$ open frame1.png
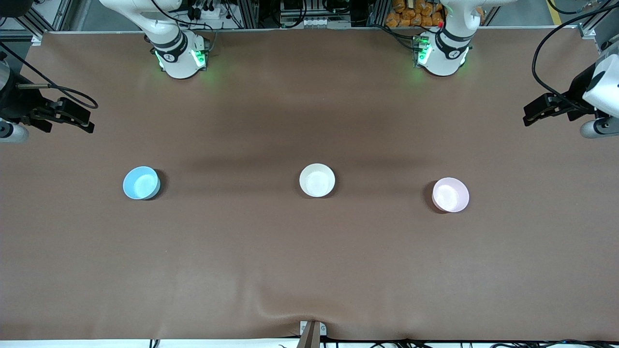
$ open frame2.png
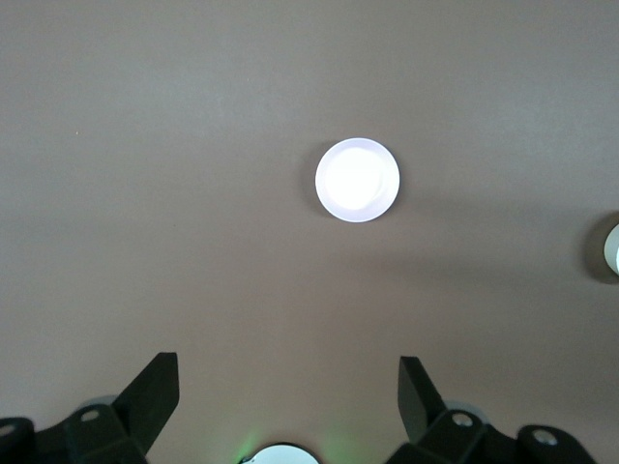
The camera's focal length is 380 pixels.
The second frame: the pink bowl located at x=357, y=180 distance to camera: 58 centimeters
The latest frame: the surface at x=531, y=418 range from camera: 64 centimeters
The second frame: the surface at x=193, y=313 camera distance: 65 centimeters
